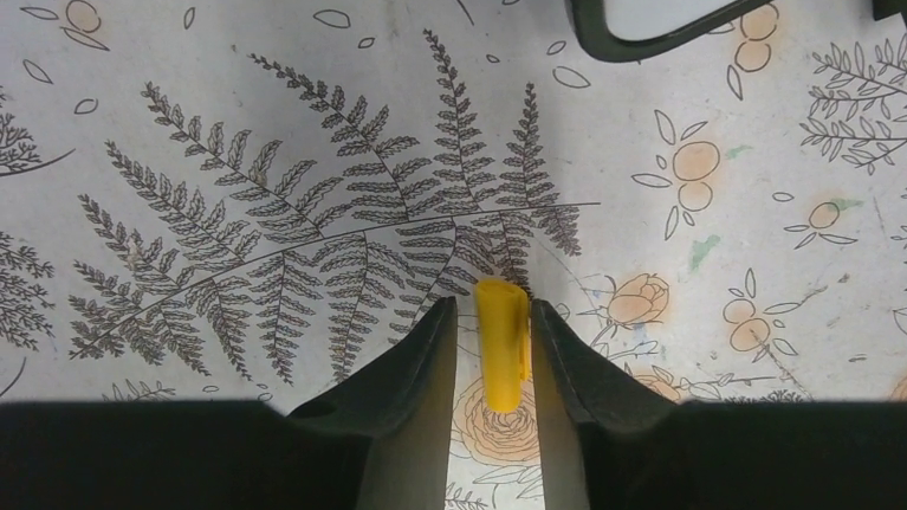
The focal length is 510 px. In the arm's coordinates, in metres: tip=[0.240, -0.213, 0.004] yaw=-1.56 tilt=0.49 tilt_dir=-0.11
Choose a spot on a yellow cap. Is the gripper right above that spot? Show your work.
Yellow cap: pixel (503, 299)
Where the gripper would land: (496, 309)
Offset right in the image ≈ 0.001 m
Offset up in the image ≈ 0.006 m
Image right, in the arm's axes = (cos(yaw), sin(yaw)) = (cos(-1.56), sin(-1.56)) = (0.011, -1.000)
Image up, in the arm's axes = (-sin(yaw), cos(yaw)) = (1.000, 0.011)
Move = offset right × image right + offset up × image up = 0.001 × (0.011, -1.000) + 0.006 × (1.000, 0.011) = (0.006, -0.001) m
Target = tip + move = (0.240, -0.213) + (0.006, -0.001) = (0.246, -0.214) m
Length of the move = √(0.006² + (-0.001)²) = 0.006 m
Lined up (within 0.02 m)? 0.006 < 0.02, so yes
